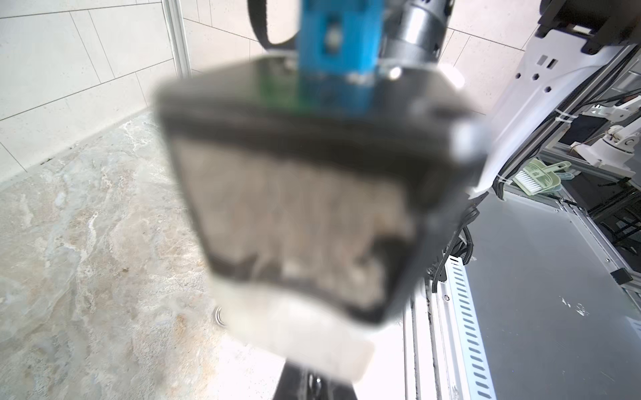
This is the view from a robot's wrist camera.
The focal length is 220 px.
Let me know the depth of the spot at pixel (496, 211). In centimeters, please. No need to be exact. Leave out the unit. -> 61
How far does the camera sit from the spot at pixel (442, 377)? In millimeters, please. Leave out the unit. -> 322
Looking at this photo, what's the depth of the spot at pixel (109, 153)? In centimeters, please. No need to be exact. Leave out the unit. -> 48
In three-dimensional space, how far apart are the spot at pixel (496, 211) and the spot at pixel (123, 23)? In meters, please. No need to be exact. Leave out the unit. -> 1.03
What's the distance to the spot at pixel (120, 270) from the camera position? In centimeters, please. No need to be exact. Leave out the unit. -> 33
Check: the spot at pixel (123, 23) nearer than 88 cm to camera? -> yes
